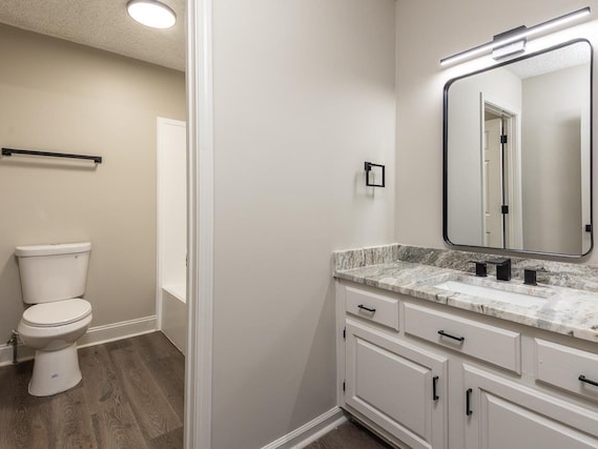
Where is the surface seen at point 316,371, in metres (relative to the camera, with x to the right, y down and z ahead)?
(0.09, 0.75, 1.62)

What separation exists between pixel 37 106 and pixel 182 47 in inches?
44.5

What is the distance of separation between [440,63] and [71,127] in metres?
2.61

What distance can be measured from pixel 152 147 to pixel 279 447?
2.46 metres

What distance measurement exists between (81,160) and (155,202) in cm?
62

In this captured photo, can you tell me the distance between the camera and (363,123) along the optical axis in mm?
1811

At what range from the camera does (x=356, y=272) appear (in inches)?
64.8

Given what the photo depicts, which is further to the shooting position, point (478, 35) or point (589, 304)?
point (478, 35)

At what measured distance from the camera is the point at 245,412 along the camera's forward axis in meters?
1.37

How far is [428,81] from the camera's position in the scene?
73.8 inches

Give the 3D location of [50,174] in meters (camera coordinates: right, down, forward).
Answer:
(-1.83, -0.37, 2.36)

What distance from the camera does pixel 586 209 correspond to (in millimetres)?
1343

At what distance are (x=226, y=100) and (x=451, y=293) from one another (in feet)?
3.87

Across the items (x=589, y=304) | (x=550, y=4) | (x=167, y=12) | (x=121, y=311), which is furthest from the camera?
(x=121, y=311)

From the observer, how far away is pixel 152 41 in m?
2.43

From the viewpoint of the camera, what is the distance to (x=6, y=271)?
2243mm

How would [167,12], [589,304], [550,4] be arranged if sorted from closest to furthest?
[589,304] < [550,4] < [167,12]

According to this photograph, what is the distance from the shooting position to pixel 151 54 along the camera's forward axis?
2624mm

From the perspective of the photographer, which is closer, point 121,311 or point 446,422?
point 446,422

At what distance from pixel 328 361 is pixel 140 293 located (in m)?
1.91

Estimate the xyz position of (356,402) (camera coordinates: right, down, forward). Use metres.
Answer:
(0.29, 0.88, 1.58)

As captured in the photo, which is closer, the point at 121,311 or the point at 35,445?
the point at 35,445

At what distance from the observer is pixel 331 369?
66.4 inches
